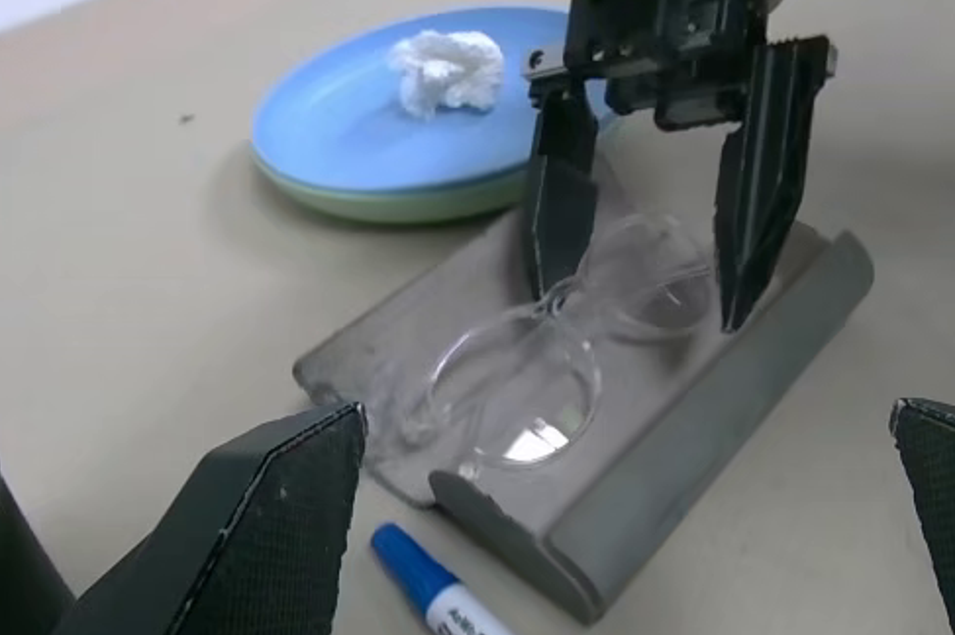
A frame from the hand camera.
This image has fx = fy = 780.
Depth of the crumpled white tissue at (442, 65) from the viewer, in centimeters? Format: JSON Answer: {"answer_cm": 38.7}
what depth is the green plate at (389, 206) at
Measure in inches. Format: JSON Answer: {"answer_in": 12.9}
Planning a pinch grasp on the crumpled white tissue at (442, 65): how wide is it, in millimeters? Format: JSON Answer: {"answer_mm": 36}
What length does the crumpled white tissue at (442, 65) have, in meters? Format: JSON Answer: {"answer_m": 0.052}
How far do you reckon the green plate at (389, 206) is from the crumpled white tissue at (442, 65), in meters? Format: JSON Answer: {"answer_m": 0.103}
